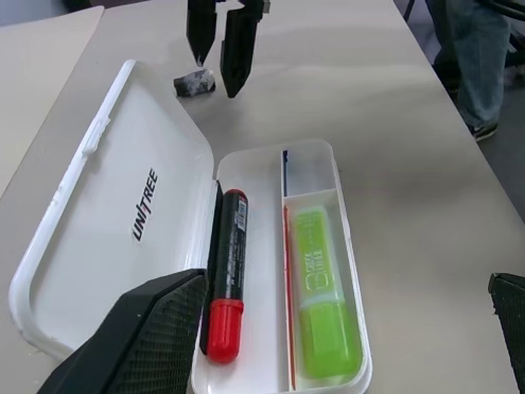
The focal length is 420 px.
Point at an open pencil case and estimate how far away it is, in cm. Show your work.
Position in the image: (110, 228)
Endpoints: (56, 192), (364, 324)
Apparent span = sqrt((364 - 56)**2 + (324 - 192)**2) = 335 px
Physical span ~ 13.6 cm
Distance = focal length * physical span / apparent span = 420 * 13.6 / 335 = 17.1 cm
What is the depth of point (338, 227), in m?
0.245
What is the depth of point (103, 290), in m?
0.159
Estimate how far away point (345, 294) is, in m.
0.212
